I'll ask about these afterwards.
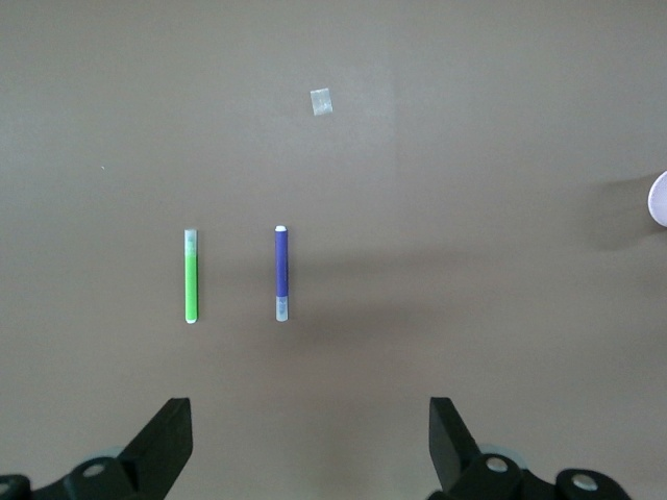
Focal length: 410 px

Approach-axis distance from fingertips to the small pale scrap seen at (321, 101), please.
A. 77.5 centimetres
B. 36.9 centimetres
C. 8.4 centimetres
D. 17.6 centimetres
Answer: B.
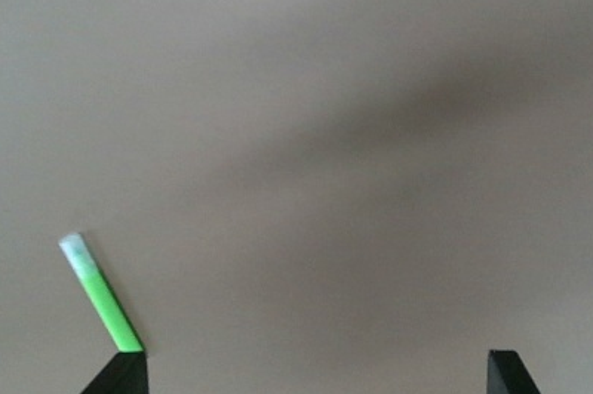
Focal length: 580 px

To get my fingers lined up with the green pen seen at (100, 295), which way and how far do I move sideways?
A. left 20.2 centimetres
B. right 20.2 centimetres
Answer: A.
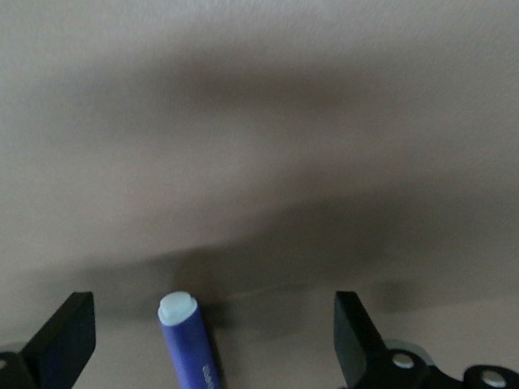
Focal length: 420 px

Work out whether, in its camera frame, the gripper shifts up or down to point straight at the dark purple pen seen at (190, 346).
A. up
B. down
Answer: B.
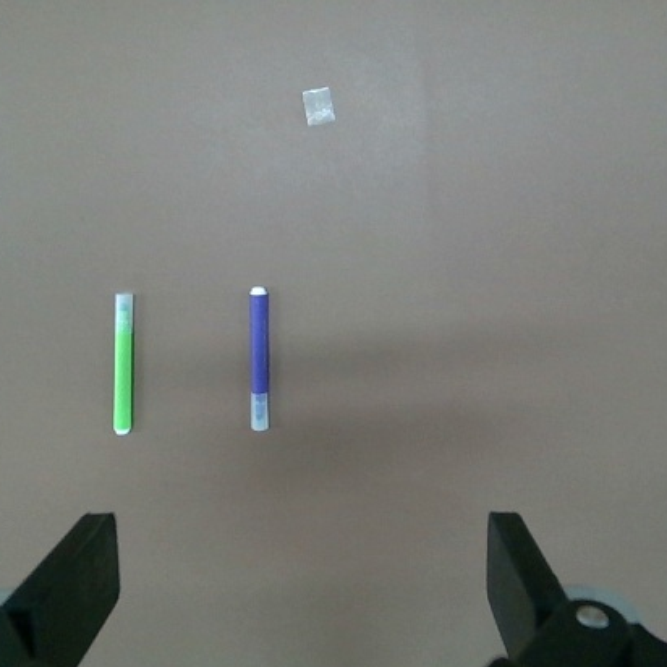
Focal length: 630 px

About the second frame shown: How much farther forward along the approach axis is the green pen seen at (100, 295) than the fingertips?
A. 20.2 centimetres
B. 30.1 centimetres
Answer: B.
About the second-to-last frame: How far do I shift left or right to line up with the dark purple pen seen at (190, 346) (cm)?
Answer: Left 0.8 centimetres
